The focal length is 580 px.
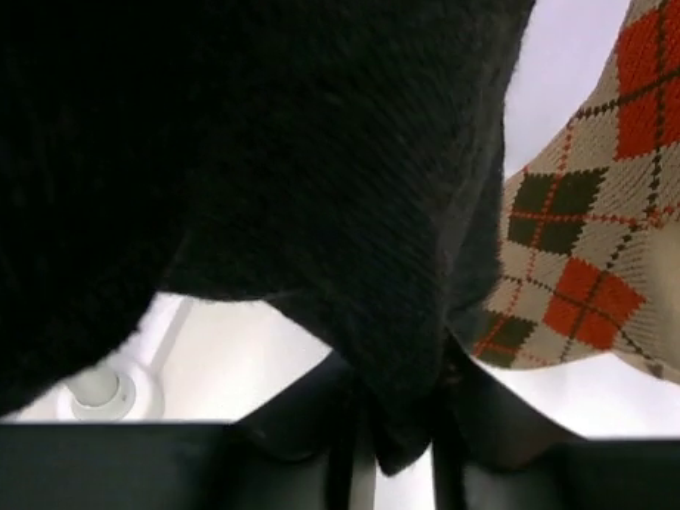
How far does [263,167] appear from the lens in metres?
0.077

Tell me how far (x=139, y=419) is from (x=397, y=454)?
29.2 centimetres

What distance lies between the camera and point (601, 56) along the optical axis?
0.417 meters

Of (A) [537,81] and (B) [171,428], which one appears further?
(A) [537,81]

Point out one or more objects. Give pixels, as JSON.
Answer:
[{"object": "black sock", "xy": [211, 121]}]

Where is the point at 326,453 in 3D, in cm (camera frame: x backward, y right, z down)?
(-6.8, -0.1, 2.3)

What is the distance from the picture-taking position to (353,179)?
0.254 ft

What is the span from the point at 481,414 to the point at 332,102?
0.159 feet

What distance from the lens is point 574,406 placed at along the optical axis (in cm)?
39.9

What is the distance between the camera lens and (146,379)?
377 millimetres

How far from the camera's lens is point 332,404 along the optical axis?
0.089m

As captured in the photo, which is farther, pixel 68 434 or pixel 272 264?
pixel 272 264

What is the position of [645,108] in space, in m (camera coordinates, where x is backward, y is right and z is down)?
(-0.150, 0.084, -0.040)

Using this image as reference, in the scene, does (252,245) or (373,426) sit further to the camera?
(373,426)

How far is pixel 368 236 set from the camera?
0.082m

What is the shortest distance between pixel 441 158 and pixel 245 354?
35.4 cm

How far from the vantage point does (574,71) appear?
0.433 m
